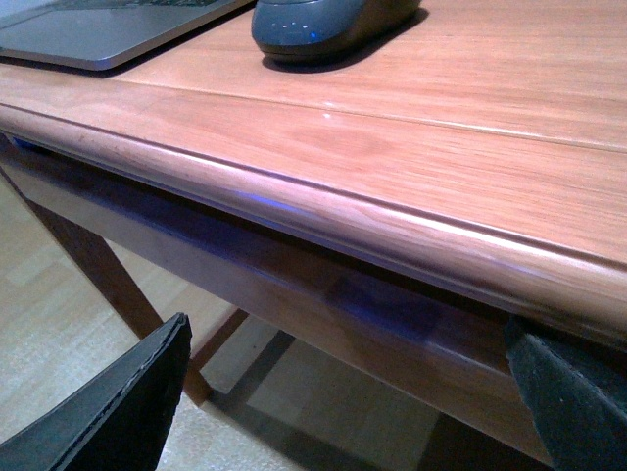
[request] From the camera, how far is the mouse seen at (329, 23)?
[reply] Approximately 17.0 centimeters.
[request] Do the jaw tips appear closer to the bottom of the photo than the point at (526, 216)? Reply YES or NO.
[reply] YES.
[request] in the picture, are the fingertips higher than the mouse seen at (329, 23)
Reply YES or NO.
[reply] NO.
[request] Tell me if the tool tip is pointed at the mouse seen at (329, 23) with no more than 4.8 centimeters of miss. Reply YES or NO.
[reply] NO.
